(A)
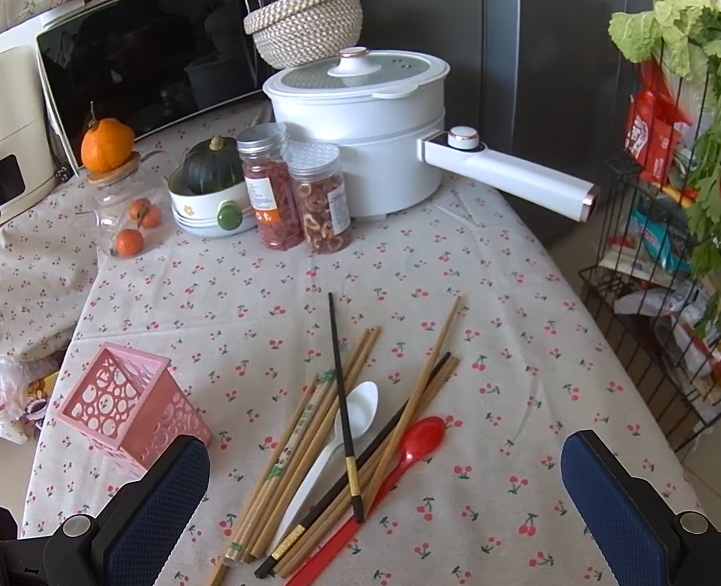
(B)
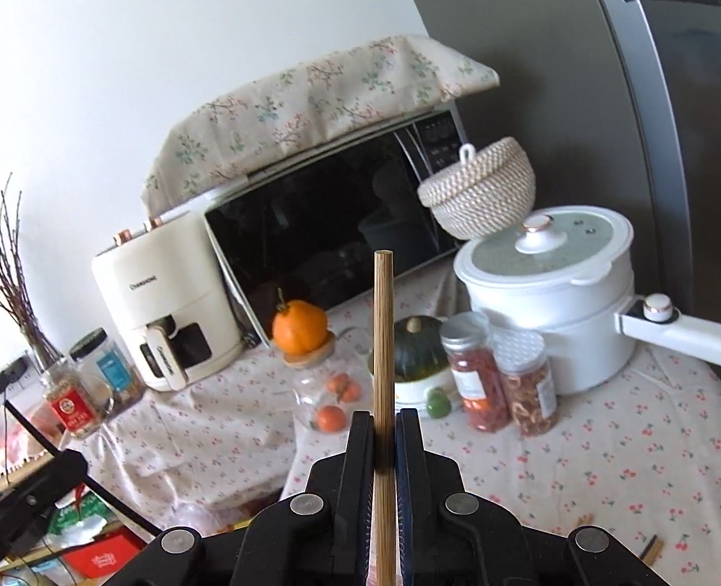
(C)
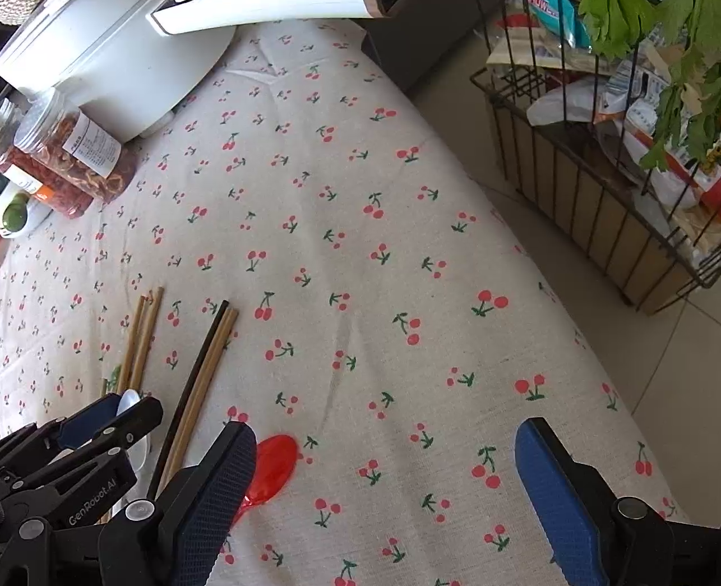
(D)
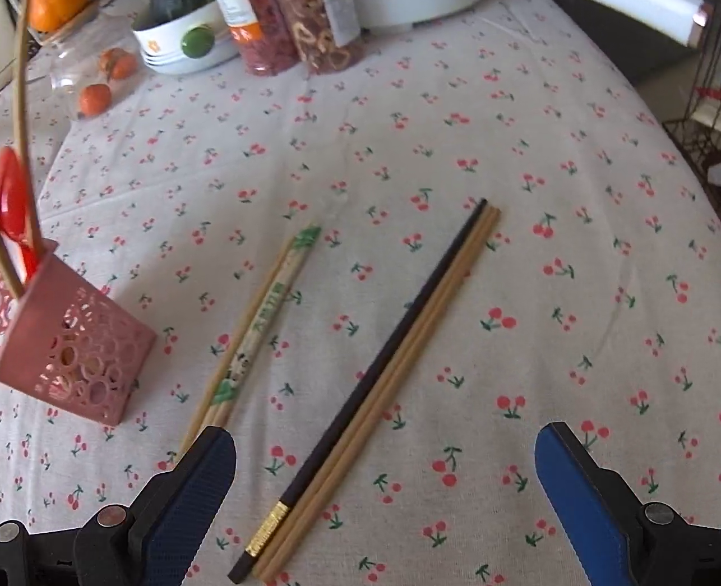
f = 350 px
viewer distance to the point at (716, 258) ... 18.4 centimetres.
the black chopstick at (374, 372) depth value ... 20.1 centimetres.
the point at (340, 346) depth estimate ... 21.5 centimetres.
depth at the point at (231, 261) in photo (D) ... 25.6 centimetres.
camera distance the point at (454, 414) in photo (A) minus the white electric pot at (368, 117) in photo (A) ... -10.3 centimetres.
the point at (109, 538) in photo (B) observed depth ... 76.5 centimetres.
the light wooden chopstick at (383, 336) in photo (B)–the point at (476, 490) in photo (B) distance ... 38.1 centimetres.
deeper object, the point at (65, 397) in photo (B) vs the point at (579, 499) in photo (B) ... The point at (65, 397) in photo (B).
